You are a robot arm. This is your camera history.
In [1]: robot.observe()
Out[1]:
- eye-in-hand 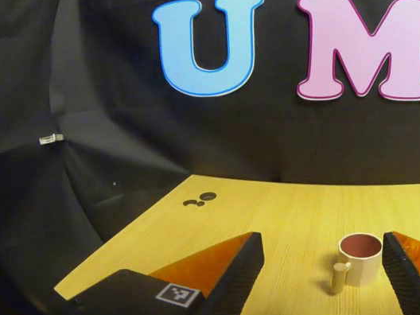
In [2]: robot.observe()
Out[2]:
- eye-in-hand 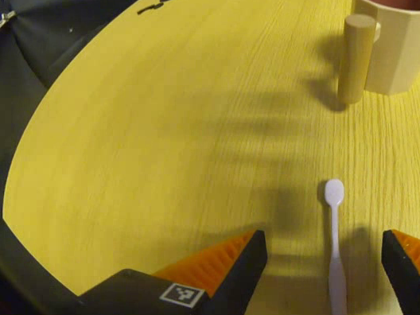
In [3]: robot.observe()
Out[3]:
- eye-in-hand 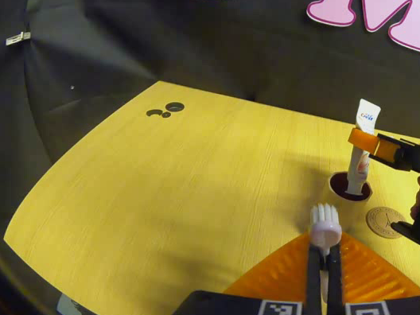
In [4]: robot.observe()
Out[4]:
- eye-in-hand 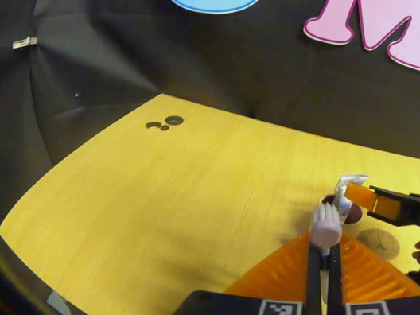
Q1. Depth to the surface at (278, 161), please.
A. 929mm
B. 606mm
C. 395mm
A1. B.

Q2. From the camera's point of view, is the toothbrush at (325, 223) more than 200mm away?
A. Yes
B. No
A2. B.

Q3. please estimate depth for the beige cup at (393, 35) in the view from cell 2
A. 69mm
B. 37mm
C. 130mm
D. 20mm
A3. C.

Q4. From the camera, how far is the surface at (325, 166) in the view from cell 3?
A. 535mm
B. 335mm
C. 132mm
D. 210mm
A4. A.

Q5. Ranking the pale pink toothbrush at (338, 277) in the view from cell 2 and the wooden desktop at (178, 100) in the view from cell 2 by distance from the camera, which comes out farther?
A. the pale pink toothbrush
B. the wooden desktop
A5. B.

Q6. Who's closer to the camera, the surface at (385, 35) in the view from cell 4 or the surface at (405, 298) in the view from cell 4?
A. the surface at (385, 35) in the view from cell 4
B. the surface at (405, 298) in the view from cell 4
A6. B.

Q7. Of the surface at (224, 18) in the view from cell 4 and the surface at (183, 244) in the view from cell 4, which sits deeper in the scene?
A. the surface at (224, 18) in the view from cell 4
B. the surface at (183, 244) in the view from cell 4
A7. A.

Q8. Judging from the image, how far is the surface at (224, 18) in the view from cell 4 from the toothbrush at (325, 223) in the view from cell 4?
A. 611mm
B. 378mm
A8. A.

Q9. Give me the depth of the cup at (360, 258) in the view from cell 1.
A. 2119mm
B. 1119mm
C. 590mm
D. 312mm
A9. D.

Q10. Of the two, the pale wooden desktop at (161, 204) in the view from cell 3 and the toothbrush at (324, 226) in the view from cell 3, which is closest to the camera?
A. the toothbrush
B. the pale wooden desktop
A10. A.

